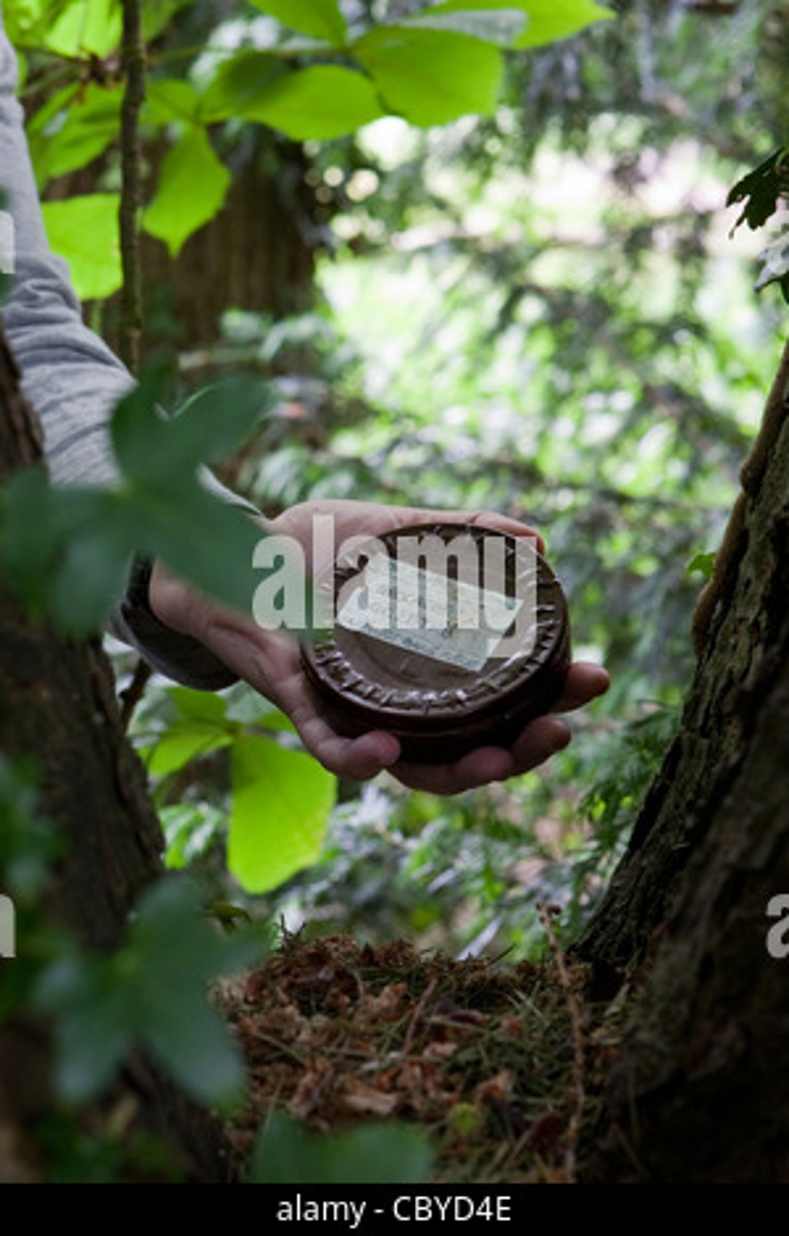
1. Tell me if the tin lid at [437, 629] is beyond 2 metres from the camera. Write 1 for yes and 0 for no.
0
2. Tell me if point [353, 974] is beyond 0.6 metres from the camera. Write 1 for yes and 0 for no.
1
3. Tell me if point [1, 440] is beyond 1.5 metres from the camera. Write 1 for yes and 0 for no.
0
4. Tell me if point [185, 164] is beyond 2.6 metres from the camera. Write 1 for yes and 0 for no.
0
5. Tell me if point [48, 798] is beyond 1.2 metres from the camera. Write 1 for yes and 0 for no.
0
